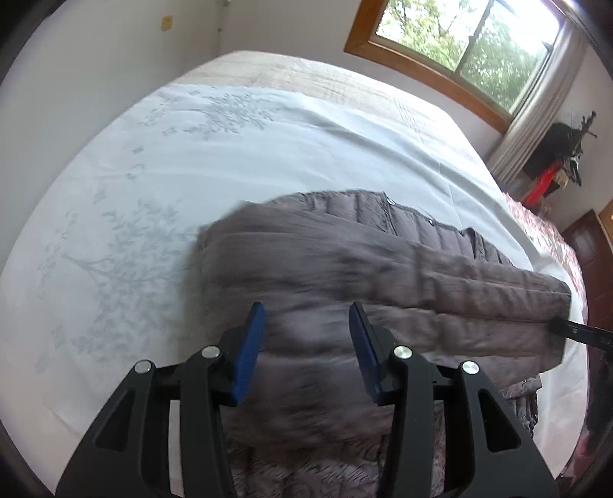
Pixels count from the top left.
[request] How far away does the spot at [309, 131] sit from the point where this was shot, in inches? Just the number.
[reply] 14.0
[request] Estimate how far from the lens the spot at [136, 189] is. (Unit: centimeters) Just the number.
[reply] 22.8
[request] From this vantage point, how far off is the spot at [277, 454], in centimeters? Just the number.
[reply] 12.0
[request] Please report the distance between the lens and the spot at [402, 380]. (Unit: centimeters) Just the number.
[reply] 6.5
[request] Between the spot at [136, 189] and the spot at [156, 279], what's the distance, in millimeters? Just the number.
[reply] 133
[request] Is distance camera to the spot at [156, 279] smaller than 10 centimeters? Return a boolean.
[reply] False
